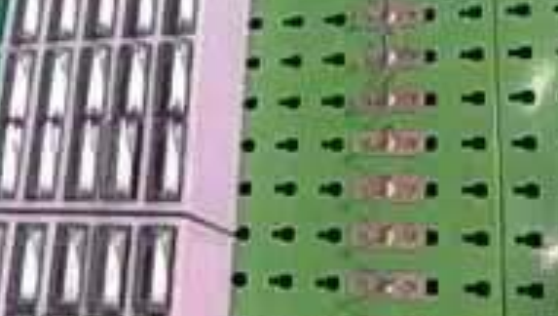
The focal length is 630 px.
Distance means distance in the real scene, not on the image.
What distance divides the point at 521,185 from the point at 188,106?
344 millimetres

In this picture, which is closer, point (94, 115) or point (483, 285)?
point (94, 115)

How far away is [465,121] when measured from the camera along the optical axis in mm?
672

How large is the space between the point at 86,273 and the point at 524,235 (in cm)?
42.7

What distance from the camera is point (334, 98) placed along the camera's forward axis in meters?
0.718

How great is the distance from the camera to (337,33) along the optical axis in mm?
727

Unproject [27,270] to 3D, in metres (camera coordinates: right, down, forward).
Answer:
(-0.226, 0.101, 0.562)

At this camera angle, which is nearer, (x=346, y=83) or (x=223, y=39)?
(x=223, y=39)

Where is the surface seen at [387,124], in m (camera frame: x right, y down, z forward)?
(0.117, -0.037, 0.689)

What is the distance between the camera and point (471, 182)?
2.150ft

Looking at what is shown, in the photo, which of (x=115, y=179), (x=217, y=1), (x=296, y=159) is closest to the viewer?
(x=115, y=179)

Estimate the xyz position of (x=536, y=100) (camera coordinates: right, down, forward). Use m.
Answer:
(0.272, -0.061, 0.675)

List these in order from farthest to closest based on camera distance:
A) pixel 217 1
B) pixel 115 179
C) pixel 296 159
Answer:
pixel 296 159
pixel 217 1
pixel 115 179

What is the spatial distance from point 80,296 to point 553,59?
1.731 feet

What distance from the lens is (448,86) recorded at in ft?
2.249

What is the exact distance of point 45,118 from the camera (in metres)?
0.603

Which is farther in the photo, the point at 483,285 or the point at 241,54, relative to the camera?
the point at 241,54

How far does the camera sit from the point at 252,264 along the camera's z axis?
68.2cm

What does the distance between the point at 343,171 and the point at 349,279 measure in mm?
116

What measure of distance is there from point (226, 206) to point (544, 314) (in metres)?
0.331

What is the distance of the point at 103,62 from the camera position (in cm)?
60.4

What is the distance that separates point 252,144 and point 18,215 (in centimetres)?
26.8

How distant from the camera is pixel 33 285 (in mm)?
557
